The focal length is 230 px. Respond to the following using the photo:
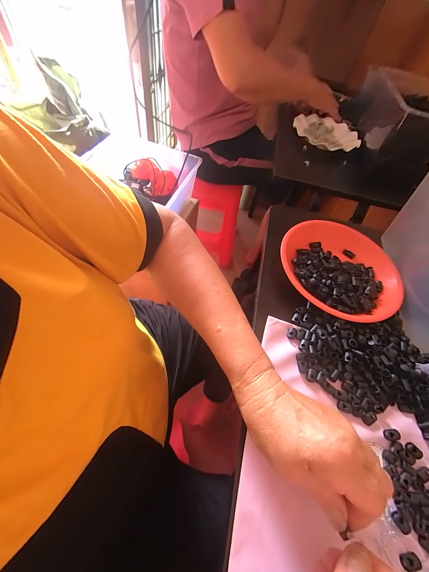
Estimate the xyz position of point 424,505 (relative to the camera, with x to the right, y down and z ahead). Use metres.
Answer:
(0.209, 0.218, 0.227)

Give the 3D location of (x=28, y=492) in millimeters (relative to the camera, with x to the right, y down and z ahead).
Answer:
(-114, 127, 140)

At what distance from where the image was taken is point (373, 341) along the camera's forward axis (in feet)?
0.979

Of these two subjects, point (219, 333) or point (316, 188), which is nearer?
point (219, 333)

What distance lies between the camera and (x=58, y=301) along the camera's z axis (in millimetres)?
155

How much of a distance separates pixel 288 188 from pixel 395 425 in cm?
48.5

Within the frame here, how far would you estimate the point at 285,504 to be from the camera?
0.693 feet

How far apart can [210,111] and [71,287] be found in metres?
0.752

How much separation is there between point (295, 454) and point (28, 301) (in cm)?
21.2

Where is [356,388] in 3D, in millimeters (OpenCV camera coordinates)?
(176, 127, 282)

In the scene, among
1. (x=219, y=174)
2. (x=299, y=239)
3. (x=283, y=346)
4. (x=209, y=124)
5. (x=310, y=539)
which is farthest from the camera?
(x=219, y=174)

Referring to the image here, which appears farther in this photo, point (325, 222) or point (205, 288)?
point (325, 222)

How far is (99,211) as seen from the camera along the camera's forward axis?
0.204m

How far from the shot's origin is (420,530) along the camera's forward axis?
0.216m

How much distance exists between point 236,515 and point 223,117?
36.29 inches

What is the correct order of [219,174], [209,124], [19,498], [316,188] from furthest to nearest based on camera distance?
[219,174], [209,124], [316,188], [19,498]

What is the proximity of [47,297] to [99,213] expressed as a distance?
90 mm

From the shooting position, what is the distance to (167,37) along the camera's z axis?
0.629 metres

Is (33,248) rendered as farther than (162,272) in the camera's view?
No

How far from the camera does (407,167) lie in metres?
0.539

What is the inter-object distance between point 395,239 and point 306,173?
32.1 centimetres

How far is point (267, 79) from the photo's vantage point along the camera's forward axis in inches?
20.35

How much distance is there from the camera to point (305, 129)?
2.185ft
